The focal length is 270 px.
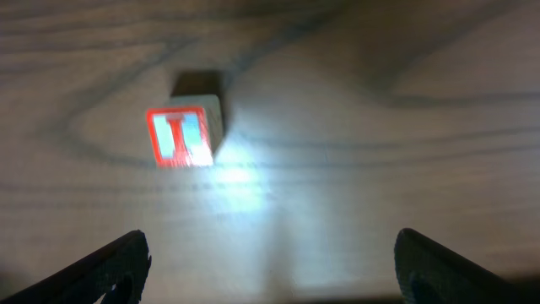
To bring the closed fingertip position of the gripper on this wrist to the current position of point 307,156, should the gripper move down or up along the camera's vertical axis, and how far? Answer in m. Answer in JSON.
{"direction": "up", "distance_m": 0.031}

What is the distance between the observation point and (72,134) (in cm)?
17.0

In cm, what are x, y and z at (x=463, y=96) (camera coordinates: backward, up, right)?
(-14.7, 2.9, 10.7)

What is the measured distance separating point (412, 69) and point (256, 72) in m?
0.083

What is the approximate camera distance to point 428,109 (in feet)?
0.496

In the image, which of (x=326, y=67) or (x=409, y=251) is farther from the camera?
(x=326, y=67)

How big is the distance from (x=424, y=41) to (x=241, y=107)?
0.334ft

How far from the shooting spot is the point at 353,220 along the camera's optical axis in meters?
0.180

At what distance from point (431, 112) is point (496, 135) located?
4.1cm

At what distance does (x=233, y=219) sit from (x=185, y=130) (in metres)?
0.079

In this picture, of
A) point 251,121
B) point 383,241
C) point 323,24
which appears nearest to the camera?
point 323,24

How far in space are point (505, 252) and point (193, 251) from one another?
214 mm

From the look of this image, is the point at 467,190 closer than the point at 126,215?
Yes

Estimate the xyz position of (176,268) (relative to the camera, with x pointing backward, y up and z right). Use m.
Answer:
(-0.204, -0.088, -0.068)

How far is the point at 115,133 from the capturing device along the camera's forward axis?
0.168 m

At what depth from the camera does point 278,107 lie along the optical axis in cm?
15.6

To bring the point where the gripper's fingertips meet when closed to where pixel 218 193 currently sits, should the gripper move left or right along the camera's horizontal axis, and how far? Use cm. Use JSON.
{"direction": "left", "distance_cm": 3.1}

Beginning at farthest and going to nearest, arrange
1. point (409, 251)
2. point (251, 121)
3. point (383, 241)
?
point (383, 241), point (251, 121), point (409, 251)

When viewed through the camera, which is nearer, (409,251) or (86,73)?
(409,251)

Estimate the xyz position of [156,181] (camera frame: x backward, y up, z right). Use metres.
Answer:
(-0.178, -0.020, -0.072)

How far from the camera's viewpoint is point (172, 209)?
0.608 feet

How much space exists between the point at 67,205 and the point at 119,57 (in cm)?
11.3

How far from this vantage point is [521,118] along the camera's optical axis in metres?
0.150

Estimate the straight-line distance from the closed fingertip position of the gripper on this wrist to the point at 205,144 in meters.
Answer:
0.062

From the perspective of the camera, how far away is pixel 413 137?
0.516ft

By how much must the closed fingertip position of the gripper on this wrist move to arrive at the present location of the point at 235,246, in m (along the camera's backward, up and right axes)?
(-0.099, -0.032, -0.022)

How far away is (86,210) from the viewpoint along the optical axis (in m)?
0.190
